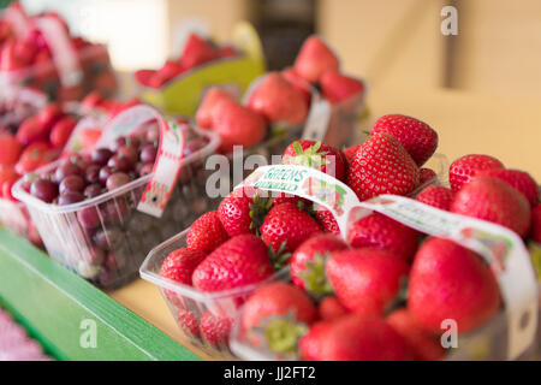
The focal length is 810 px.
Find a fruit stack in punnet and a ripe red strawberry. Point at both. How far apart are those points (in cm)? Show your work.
Fruit stack in punnet: at (289, 226), depth ≈ 43.0 cm
Ripe red strawberry: at (357, 341), depth ≈ 35.1 cm
Gap in the image plane ≈ 5.4 cm
Depth gap = 43.0 - 35.1 = 7.9 cm
Straight-line distance = sqrt(gap in the image plane^2 + depth gap^2) = sqrt(5.4^2 + 7.9^2) = 9.6 cm
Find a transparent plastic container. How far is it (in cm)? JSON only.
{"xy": [119, 223], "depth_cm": 54.6}
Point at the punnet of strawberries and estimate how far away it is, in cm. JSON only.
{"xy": [278, 98], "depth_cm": 65.0}
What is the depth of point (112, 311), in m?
0.49
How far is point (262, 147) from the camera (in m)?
0.63
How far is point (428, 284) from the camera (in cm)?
35.8
